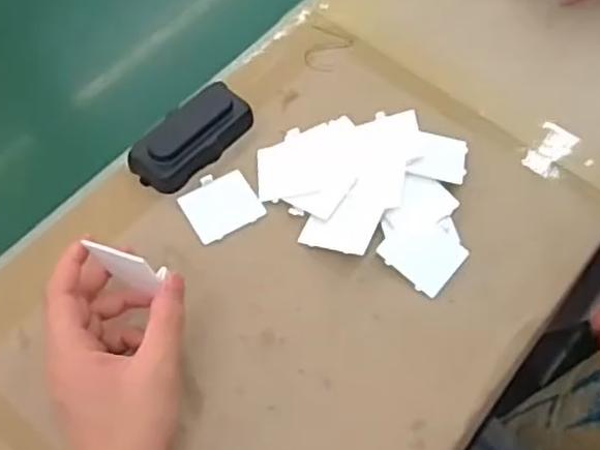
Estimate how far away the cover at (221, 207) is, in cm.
54.3
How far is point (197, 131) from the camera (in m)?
0.549
